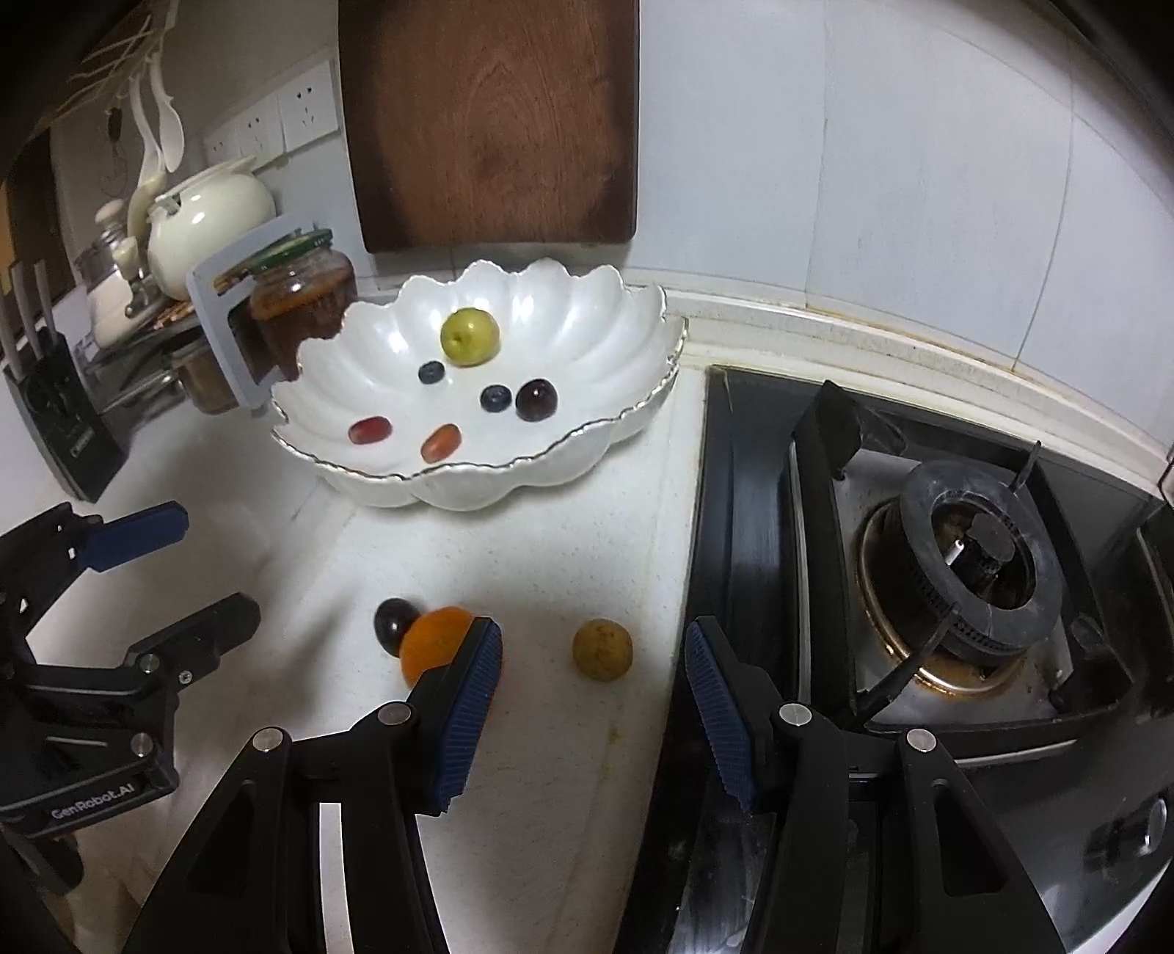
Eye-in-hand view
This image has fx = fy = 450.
Would you mind estimating how wide the small brown fruit at 602,648 is? A rough figure will do. Use a full sentence. -> The real-world width of the small brown fruit at 602,648 is close to 26mm.
So which is further, the green fruit at 469,335 or the dark plum? Use a full sentence. -> Of the green fruit at 469,335 and the dark plum, the camera is farther from the green fruit.
Which one is more distant from the lens: the gas stove or the white scalloped bowl? Use a full sentence. -> Between the gas stove and the white scalloped bowl, the one lying at greater depth is the white scalloped bowl.
I need the actual distance from the small brown fruit at 602,648 to the green fruit at 469,335, not the on-screen one. A rough figure will do. Use a full sentence. -> The real-world distance between the small brown fruit at 602,648 and the green fruit at 469,335 is approximately 260mm.
